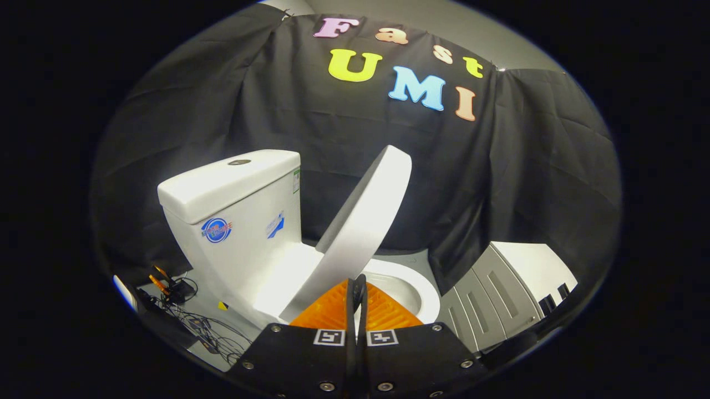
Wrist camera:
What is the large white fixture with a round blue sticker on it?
A toilet
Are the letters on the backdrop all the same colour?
No
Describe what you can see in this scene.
A white toilet with its lid partly raised stands in front of a black cloth backdrop, where colourful letters spell "Fast UMI". A pale drawer unit is on the right and tangled cables lie on the floor to the left. The gripper, with orange fingers and black-and-white markers, is at the bottom of the view.
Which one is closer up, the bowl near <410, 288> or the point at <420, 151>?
the bowl near <410, 288>
